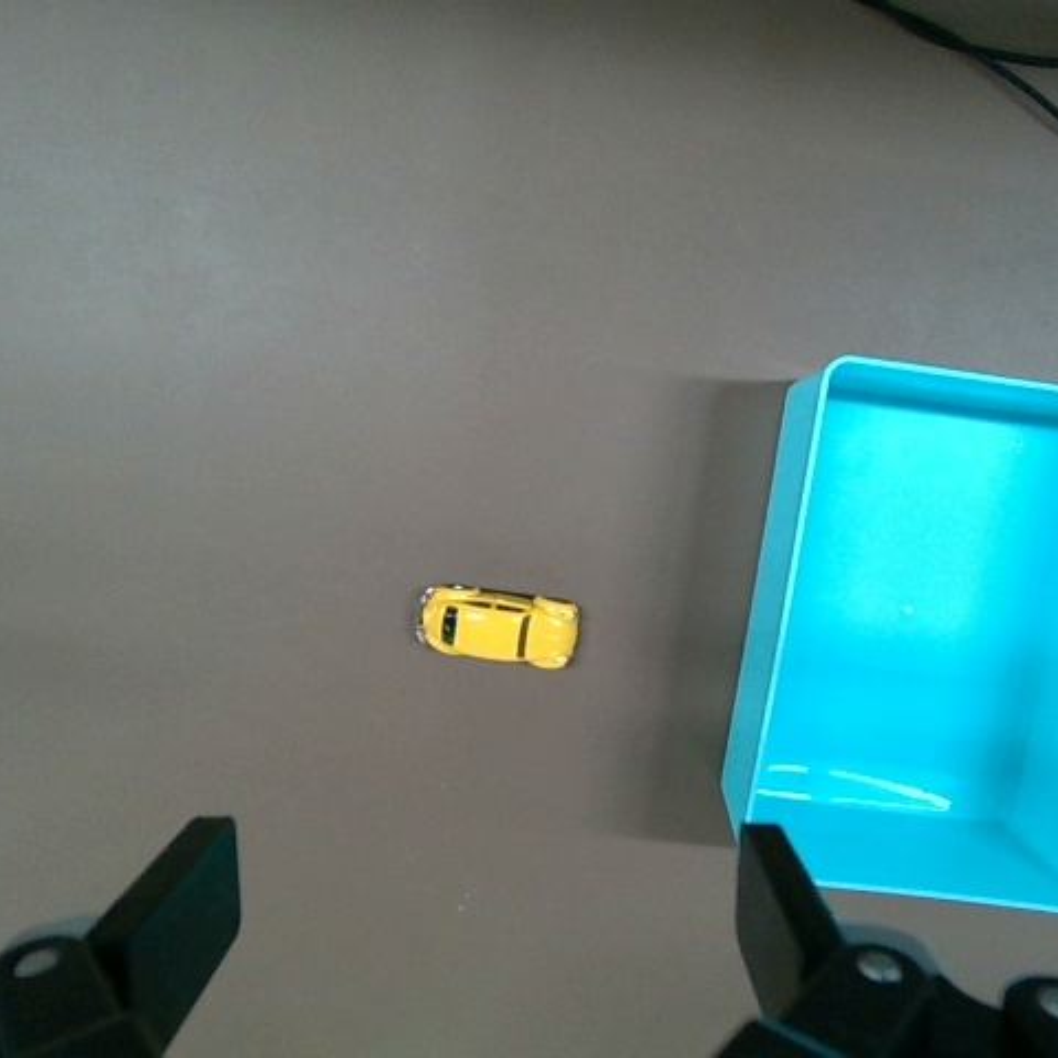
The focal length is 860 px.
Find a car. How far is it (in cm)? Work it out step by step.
Location: (470, 622)
Opposite edges: (419, 613), (575, 637)
Size in pixels = √((575 − 419)² + (637 − 613)²) = 158 px
Physical size ≈ 10.7 cm
Distance = focal length × physical size / size in pixels = 860 × 10.7 / 158 = 58.2 cm
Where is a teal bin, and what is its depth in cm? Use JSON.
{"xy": [975, 567], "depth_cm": 60.4}
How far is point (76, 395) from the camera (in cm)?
57.4
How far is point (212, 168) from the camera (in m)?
0.56
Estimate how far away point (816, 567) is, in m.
0.60
